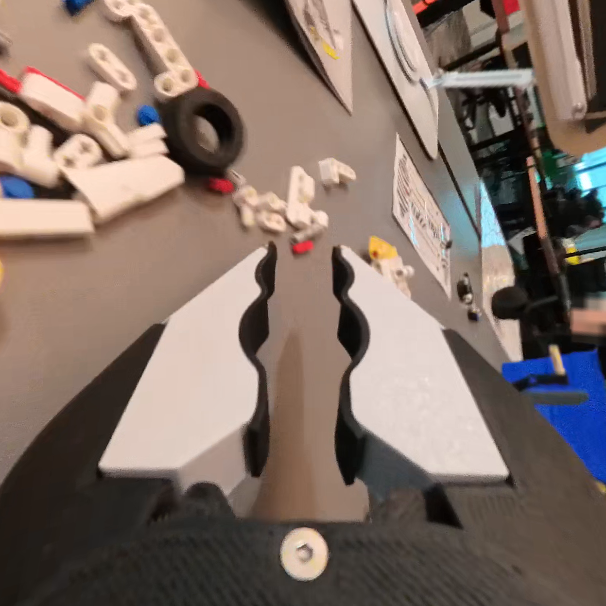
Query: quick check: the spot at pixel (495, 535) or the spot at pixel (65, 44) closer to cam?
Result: spot at pixel (495, 535)
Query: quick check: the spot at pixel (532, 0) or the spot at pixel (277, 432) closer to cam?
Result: spot at pixel (277, 432)
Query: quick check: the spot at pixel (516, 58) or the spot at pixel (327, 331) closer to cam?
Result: spot at pixel (327, 331)
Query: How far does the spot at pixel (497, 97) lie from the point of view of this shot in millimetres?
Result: 4238
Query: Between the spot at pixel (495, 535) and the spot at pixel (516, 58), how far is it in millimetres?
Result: 5275
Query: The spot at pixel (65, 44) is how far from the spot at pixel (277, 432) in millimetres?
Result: 157
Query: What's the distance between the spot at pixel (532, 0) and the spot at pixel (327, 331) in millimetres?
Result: 310
